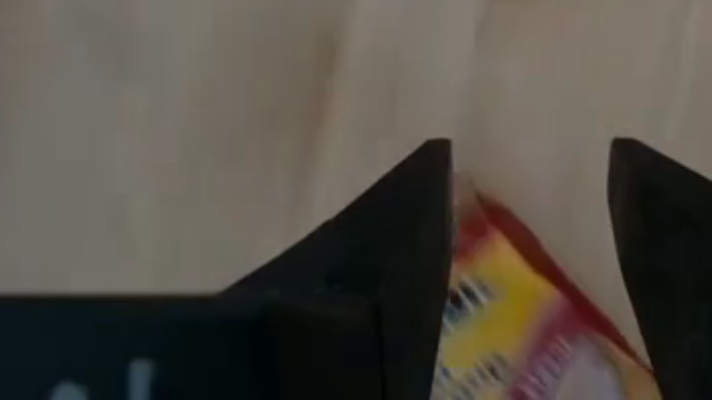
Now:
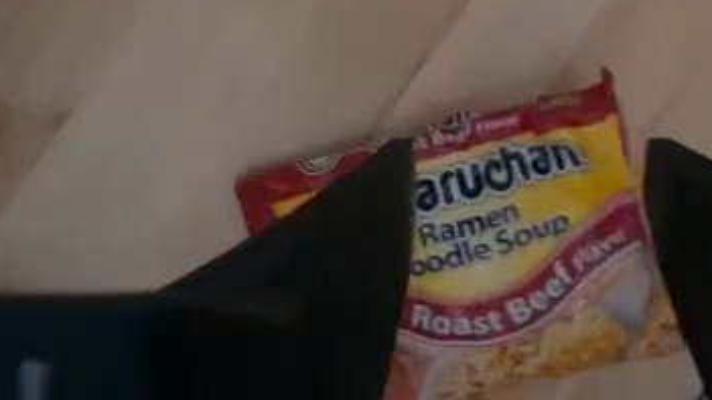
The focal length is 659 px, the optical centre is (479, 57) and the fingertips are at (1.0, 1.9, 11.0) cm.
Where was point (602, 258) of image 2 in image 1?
[553, 376]
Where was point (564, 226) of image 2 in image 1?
[506, 363]
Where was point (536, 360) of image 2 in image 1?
out of view
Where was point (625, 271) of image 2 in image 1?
[581, 373]
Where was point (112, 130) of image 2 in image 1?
out of view
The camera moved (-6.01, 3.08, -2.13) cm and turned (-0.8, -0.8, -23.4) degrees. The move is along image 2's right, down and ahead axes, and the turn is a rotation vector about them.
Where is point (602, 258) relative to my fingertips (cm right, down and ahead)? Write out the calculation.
Match in image 1: (553, 376)
Lens distortion: small
With the camera's turn undone = (553, 376) rotated by (0.8, 0.8, 23.4) degrees = (431, 370)
Parallax in x = 431 - 602 = -171 px
Pixels from centre = 431 - 479 = -48 px
Depth = (focal length * move right - pixels from centre * move ahead) / parallax = (659 * (-6.01) - (-48) * (-2.13)) / (-171) = (-3960.59 - 102.24) / (-171) = -4062.83 / (-171) = 23.8 cm
Right of the camera = (x - centre x) * depth / focal length = (602 - 479) * 23.8 / 659 = 4.4 cm
Down from the camera = (y - centre y) * depth / focal length = (258 - 57) * 23.8 / 659 = 7.3 cm
Offset = (right, down, depth) - fingertips = (4.4, 7.3, 23.8) - (1.0, 1.9, 11.0) = (3.4, 5.4, 12.8) cm
Between the fingers? no
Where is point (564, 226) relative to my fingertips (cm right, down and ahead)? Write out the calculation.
Match in image 1: (506, 363)
Lens distortion: small
With the camera's turn undone = (506, 363) rotated by (0.8, 0.8, 23.4) degrees = (394, 339)
Parallax in x = 394 - 564 = -170 px
Pixels from centre = 394 - 479 = -85 px
Depth = (focal length * move right - pixels from centre * move ahead) / parallax = (659 * (-6.01) - (-85) * (-2.13)) / (-170) = (-3960.59 - 181.05) / (-170) = -4141.64 / (-170) = 24.4 cm
Right of the camera = (x - centre x) * depth / focal length = (564 - 479) * 24.4 / 659 = 3.1 cm
Down from the camera = (y - centre y) * depth / focal length = (226 - 57) * 24.4 / 659 = 6.3 cm
Offset = (right, down, depth) - fingertips = (3.1, 6.3, 24.4) - (1.0, 1.9, 11.0) = (2.1, 4.4, 13.4) cm
Between the fingers? no
